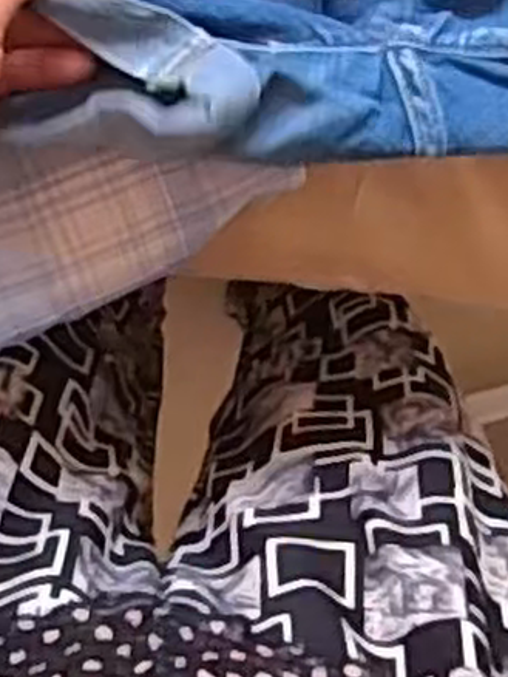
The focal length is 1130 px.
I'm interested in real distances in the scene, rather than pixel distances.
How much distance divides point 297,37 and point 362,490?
0.660ft

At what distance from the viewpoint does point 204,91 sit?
363 mm

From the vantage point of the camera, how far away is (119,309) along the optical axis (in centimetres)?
72.5

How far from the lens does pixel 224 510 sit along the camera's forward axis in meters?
0.52

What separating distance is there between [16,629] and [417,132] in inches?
8.37

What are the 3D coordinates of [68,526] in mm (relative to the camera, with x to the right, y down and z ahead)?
(-73, 72, 463)

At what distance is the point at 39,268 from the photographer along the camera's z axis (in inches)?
17.60

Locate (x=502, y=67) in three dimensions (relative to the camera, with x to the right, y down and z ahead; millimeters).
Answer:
(93, -101, 409)

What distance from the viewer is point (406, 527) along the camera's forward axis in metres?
0.47

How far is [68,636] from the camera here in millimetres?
353

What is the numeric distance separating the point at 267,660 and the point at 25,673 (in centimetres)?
7.1

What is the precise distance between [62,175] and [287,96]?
104 mm

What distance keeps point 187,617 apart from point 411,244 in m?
0.25

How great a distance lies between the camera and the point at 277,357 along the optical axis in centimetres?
68.7

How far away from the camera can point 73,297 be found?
1.500 feet

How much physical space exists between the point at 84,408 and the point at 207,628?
0.774 feet

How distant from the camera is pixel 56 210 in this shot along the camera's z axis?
1.458ft

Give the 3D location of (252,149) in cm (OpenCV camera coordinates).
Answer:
(-0.1, -6.6, 39.0)
